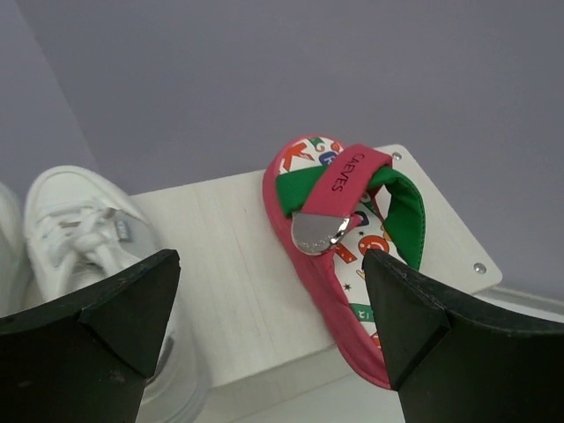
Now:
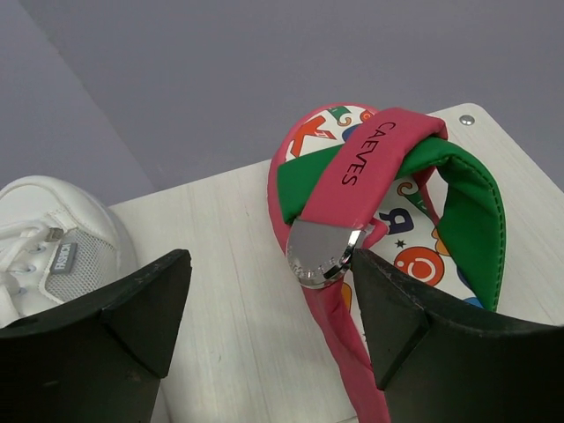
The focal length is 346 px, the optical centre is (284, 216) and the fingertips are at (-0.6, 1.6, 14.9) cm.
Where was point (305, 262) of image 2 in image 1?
[307, 238]
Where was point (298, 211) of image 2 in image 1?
[297, 207]
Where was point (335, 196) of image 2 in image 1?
[328, 197]
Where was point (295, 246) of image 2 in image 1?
[299, 228]
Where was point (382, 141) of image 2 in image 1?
[357, 165]
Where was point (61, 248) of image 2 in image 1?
[117, 223]
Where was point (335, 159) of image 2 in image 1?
[324, 174]
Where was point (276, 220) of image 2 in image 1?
[275, 214]
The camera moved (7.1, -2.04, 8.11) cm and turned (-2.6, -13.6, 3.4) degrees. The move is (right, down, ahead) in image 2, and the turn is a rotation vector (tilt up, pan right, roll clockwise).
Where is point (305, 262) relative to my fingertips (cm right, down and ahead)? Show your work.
In image 1: (307, 238)
Lens distortion: small
Corrected for the turn = (307, 238) rotated by (2.6, 13.6, -3.4) degrees = (393, 219)
Parallax in x = 393 - 305 = 88 px
Pixels from centre = 393 - 284 = 109 px
Depth = (focal length × move right - pixels from centre × move ahead) / parallax = (346 × 7.1 - 109 × 8.11) / 88 = (2456.6 - 883.99) / 88 = 1572.61 / 88 = 17.9 cm
Right of the camera = (x - centre x) × depth / focal length = (305 - 284) × 17.9 / 346 = 1.1 cm
Down from the camera = (y - centre y) × depth / focal length = (262 - 216) × 17.9 / 346 = 2.4 cm
Offset = (right, down, depth) - fingertips = (1.1, 2.4, 17.9) - (-0.6, 1.6, 14.9) = (1.7, 0.8, 3.0) cm
Is that point where the fingertips would close? no
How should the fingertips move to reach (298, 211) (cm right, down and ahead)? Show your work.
In image 1: (297, 207)
Lens distortion: small
Corrected for the turn = (297, 207) rotated by (2.6, 13.6, -3.4) degrees = (381, 187)
Parallax in x = 381 - 298 = 83 px
Pixels from centre = 381 - 284 = 97 px
Depth = (focal length × move right - pixels from centre × move ahead) / parallax = (346 × 7.1 - 97 × 8.11) / 83 = (2456.6 - 786.67) / 83 = 1669.93 / 83 = 20.1 cm
Right of the camera = (x - centre x) × depth / focal length = (298 - 284) × 20.1 / 346 = 0.8 cm
Down from the camera = (y - centre y) × depth / focal length = (211 - 216) × 20.1 / 346 = -0.3 cm
Offset = (right, down, depth) - fingertips = (0.8, -0.3, 20.1) - (-0.6, 1.6, 14.9) = (1.4, -1.9, 5.2) cm
Is that point where the fingertips would close? no
